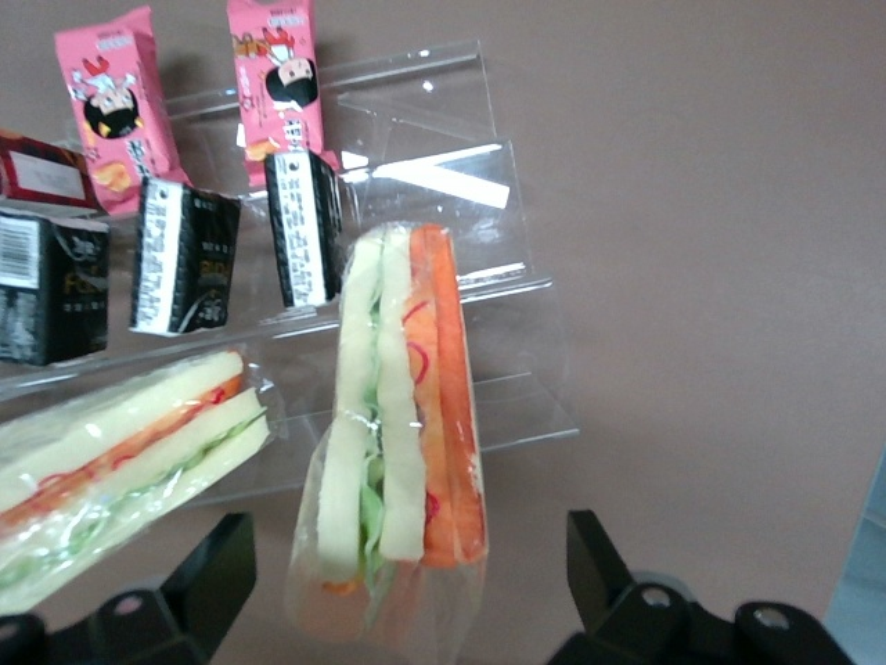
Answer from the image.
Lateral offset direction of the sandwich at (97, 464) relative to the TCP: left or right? left
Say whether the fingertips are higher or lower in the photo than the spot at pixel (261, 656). higher
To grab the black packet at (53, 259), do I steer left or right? left
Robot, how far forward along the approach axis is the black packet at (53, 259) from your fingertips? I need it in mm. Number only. 111
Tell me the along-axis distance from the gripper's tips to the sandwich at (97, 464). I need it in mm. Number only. 45
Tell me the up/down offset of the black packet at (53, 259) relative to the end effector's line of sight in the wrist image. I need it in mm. up: 75
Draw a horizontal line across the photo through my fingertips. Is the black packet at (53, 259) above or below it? above
